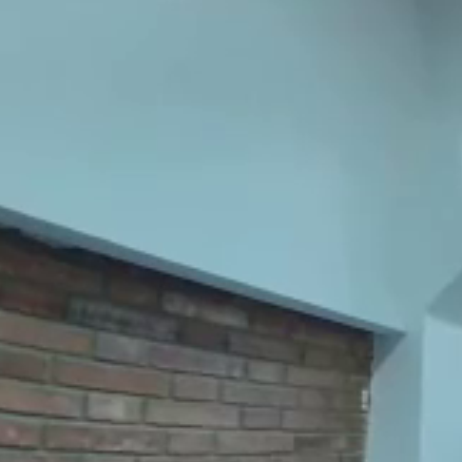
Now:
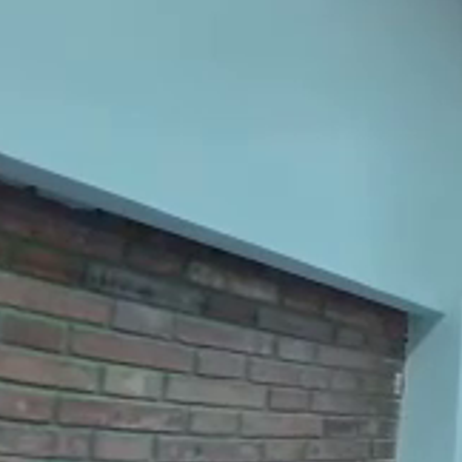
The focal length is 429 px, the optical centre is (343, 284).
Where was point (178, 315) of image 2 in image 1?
[154, 343]
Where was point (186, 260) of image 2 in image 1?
[161, 292]
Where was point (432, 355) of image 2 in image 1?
[396, 371]
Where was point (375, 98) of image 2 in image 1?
[336, 131]
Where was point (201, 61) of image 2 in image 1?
[171, 105]
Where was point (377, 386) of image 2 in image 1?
[345, 403]
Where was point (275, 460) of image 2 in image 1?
out of view
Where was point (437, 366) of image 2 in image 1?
[402, 382]
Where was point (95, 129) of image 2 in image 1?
[75, 176]
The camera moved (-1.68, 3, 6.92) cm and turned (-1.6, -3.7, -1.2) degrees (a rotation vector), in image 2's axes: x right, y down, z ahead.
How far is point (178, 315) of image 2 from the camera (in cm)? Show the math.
In image 1: (154, 343)
Lens distortion: too large to triangulate
Estimated depth ~ 79.3 cm
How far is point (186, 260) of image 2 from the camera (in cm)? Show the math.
In image 1: (161, 292)
Lens distortion: too large to triangulate
Estimated depth ~ 81.6 cm
